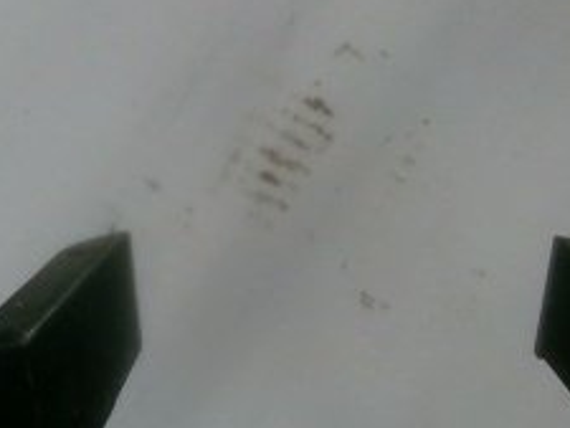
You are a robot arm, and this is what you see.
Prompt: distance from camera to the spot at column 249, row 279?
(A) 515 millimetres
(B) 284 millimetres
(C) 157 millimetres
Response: (B)

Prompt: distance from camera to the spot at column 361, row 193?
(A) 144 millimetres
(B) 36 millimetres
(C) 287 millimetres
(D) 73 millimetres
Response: (C)

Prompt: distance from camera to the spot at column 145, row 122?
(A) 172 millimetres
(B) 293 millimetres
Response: (B)

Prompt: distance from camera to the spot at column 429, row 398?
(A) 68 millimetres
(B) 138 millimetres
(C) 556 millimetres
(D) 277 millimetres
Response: (D)

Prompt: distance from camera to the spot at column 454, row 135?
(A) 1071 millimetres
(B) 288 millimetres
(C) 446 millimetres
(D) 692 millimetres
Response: (B)

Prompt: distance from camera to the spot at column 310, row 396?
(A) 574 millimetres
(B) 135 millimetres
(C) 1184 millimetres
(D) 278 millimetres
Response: (D)

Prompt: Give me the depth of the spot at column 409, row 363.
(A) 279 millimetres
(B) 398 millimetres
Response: (A)

